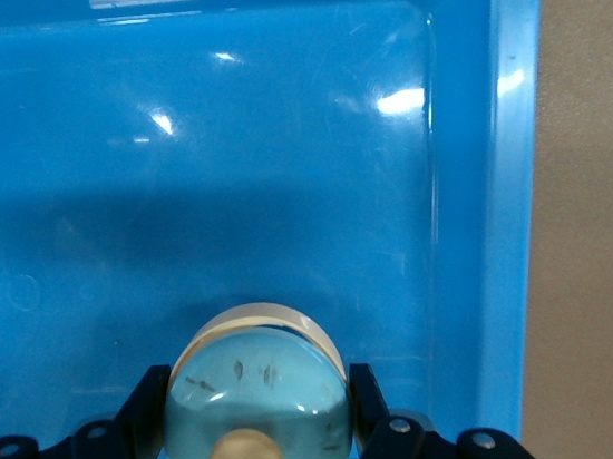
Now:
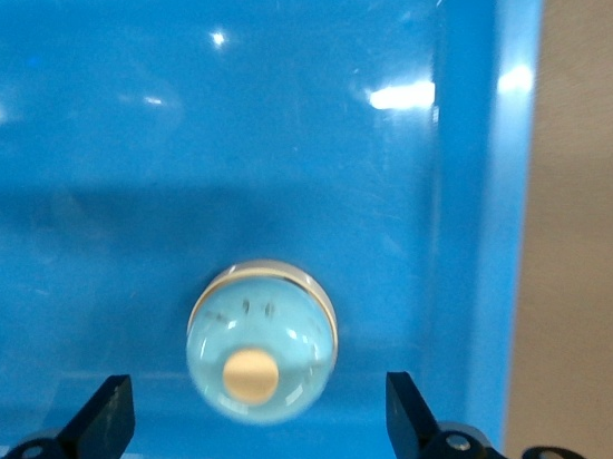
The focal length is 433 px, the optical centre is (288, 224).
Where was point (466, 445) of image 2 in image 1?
on the gripper
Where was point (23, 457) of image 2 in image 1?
on the gripper
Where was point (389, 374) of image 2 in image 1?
on the gripper
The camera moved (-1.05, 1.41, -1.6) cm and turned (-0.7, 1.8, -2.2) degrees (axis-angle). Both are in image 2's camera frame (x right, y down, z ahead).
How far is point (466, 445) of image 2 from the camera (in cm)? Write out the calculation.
Match in image 1: it moves with the camera, so can't triangulate
Depth ≈ 10.2 cm
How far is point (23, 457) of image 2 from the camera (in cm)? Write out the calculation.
Match in image 1: it moves with the camera, so can't triangulate
Depth ≈ 10.1 cm
